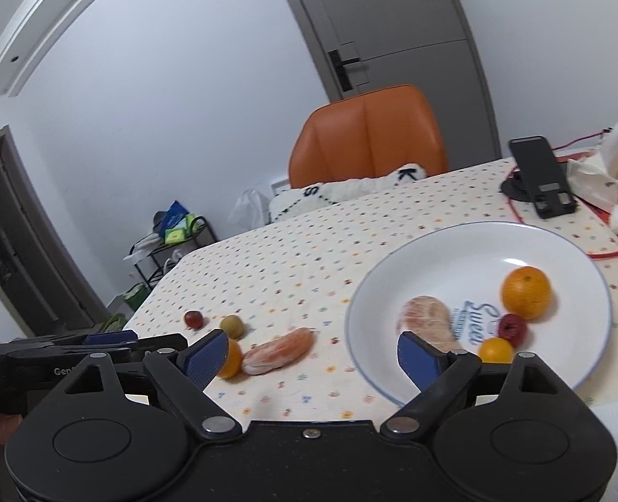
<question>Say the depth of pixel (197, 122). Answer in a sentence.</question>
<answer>Pixel (197, 122) has a depth from the camera of 168.8 cm.</answer>
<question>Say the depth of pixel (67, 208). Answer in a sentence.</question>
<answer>Pixel (67, 208) has a depth from the camera of 211.1 cm.</answer>
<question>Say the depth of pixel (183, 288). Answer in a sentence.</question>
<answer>Pixel (183, 288) has a depth from the camera of 50.3 cm.</answer>
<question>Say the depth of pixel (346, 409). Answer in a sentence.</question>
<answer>Pixel (346, 409) has a depth from the camera of 20.7 cm.</answer>
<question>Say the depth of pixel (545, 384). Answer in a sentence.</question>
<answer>Pixel (545, 384) has a depth from the camera of 6.3 cm.</answer>
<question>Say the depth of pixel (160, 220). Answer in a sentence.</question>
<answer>Pixel (160, 220) has a depth from the camera of 194.6 cm.</answer>
